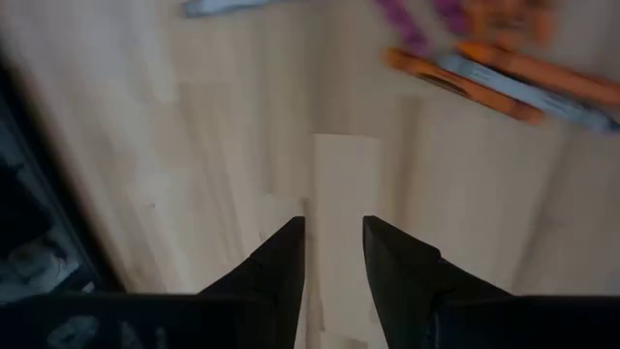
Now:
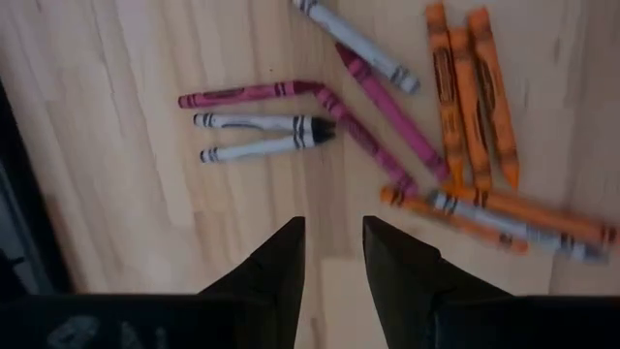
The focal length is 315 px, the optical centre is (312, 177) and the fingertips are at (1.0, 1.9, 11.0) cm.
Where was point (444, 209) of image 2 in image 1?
[456, 73]
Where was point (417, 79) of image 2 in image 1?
out of view
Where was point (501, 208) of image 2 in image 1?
[522, 75]
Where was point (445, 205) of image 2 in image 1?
[458, 67]
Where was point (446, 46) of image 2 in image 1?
out of view
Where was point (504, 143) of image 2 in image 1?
out of view
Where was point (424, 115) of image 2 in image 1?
out of view
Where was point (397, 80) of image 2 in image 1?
out of view
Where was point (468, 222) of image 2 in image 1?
[481, 89]
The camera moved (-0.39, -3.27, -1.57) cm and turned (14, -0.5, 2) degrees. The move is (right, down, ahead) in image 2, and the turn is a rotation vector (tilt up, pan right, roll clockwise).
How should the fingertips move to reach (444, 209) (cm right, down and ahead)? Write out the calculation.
Same point in image 1: (456, 73)
Lens distortion: small
Without the rotation = (456, 73) rotated by (-14, 0.5, -2) degrees = (450, 149)
Shift in y = 149 - 209 = -60 px
Pixels from centre = 149 - 177 = -28 px
Depth = (focal length * move down - pixels from centre * move ahead) / shift = (315 * (-3.27) - (-28) * (-1.57)) / (-60) = (-1030.05 - 43.96) / (-60) = -1074.01 / (-60) = 17.9 cm
Right of the camera = (x - centre x) * depth / focal length = (444 - 312) * 17.9 / 315 = 7.5 cm
Down from the camera = (y - centre y) * depth / focal length = (209 - 177) * 17.9 / 315 = 1.8 cm
From the fingertips = (right, down, depth) - fingertips = (7.5, 1.8, 17.9) - (1.0, 1.9, 11.0) = (6.5, -0.1, 6.9) cm
Between the fingers? no
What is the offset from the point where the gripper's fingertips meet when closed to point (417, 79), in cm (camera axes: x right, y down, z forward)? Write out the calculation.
Same point in image 1: out of view, so can't triangulate
Depth ~ 15.9 cm
Right of the camera = (x - centre x) * depth / focal length = (417 - 312) * 15.9 / 315 = 5.3 cm
Down from the camera = (y - centre y) * depth / focal length = (79 - 177) * 15.9 / 315 = -4.9 cm
From the fingertips = (right, down, depth) - fingertips = (5.3, -4.9, 15.9) - (1.0, 1.9, 11.0) = (4.3, -6.8, 4.9) cm
Between the fingers? no
